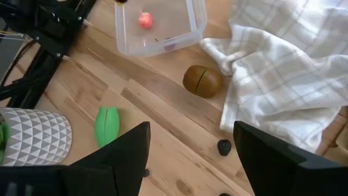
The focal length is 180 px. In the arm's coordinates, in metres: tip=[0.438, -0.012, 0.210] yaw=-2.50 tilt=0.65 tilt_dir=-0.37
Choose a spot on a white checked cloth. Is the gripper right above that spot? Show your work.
White checked cloth: at (282, 65)
Where the gripper would land: (230, 129)
Gap right in the image ~ 0.083 m
Gap up in the image ~ 0.093 m
Image right, in the arm's axes = (cos(yaw), sin(yaw)) = (cos(-2.50), sin(-2.50)) = (-0.801, -0.598)
Image up, in the arm's axes = (-sin(yaw), cos(yaw)) = (0.598, -0.801)
Move = gap right * image right + gap up * image up = 0.083 * (-0.801, -0.598) + 0.093 * (0.598, -0.801) = (-0.011, -0.124) m
Goal = tip + move = (0.438, -0.012) + (-0.011, -0.124) = (0.427, -0.136) m
Distance to move = sqrt((-0.011)**2 + (-0.124)**2) = 0.124 m
Lined up (within 0.02 m)? 0.124 >= 0.02, so no
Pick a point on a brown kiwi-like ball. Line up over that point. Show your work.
Brown kiwi-like ball: at (202, 80)
Where the gripper would land: (230, 129)
Gap right in the image ~ -0.036 m
Gap up in the image ~ 0.078 m
Image right, in the arm's axes = (cos(yaw), sin(yaw)) = (cos(-2.50), sin(-2.50)) = (-0.801, -0.598)
Image up, in the arm's axes = (-sin(yaw), cos(yaw)) = (0.598, -0.801)
Move = gap right * image right + gap up * image up = -0.036 * (-0.801, -0.598) + 0.078 * (0.598, -0.801) = (0.075, -0.041) m
Goal = tip + move = (0.438, -0.012) + (0.075, -0.041) = (0.513, -0.053) m
Distance to move = sqrt(0.075**2 + (-0.041)**2) = 0.085 m
Lined up to begin with (within 0.02 m)? 0.085 >= 0.02, so no
